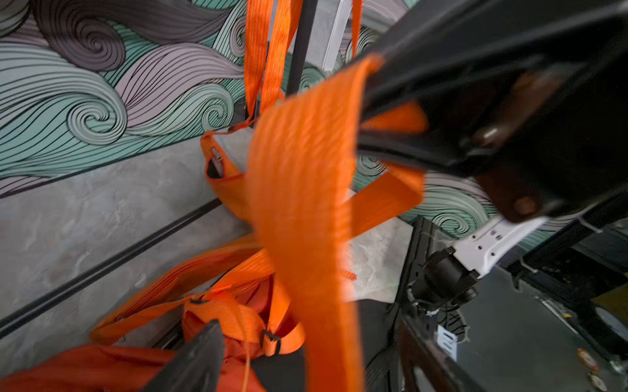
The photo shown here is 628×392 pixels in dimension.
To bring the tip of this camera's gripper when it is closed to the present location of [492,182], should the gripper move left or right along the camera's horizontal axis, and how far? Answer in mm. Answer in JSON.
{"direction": "right", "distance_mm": 80}

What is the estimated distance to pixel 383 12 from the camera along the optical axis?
56.0 cm

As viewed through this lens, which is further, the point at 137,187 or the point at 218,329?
the point at 137,187

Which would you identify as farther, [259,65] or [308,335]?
[259,65]

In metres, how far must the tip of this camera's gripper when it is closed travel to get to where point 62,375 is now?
0.299

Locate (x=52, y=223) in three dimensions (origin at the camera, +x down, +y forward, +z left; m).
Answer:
(0.039, 0.398, 0.468)

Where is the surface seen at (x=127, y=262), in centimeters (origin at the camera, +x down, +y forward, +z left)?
(10.3, 38.8, 32.2)

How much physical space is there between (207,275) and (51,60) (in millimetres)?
479

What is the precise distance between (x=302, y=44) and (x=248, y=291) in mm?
374

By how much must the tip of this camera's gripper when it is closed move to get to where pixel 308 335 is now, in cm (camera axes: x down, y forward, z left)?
(-1.4, -3.1, 0.1)

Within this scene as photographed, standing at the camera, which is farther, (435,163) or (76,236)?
(76,236)

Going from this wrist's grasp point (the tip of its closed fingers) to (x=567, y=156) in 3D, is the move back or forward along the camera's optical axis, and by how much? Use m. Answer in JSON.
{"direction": "back", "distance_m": 0.022}

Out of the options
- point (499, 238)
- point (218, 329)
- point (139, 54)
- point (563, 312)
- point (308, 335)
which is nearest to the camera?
point (308, 335)

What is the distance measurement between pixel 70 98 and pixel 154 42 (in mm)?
213

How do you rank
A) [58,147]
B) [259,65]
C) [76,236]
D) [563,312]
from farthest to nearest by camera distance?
[563,312]
[58,147]
[76,236]
[259,65]

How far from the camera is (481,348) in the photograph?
445 millimetres

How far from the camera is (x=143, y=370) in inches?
9.46

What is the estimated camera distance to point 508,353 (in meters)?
0.455

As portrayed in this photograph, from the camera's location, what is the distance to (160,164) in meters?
0.576

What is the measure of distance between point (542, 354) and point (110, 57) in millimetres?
1116

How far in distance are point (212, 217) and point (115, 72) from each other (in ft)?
1.225

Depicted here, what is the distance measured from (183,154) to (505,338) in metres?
0.901

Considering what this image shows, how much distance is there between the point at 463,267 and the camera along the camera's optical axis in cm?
38.4

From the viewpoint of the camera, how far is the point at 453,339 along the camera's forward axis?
0.439m

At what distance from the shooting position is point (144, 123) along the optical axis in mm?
596

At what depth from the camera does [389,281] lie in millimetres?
510

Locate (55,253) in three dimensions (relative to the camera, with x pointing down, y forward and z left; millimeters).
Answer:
(82, 367, 426)
